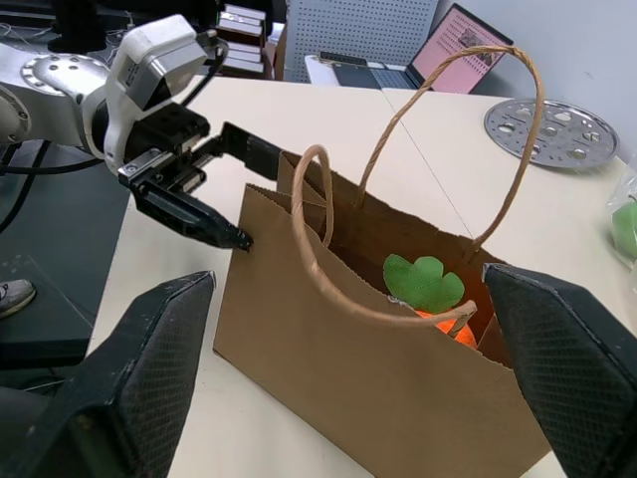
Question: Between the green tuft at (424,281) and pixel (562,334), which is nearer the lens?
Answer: Pixel (562,334)

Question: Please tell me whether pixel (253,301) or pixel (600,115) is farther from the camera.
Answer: Pixel (600,115)

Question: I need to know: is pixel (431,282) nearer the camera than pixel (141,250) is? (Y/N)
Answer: Y

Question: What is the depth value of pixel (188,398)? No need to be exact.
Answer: 83mm

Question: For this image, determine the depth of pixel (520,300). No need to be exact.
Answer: 85mm

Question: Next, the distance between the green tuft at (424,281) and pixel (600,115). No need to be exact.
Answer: 675mm

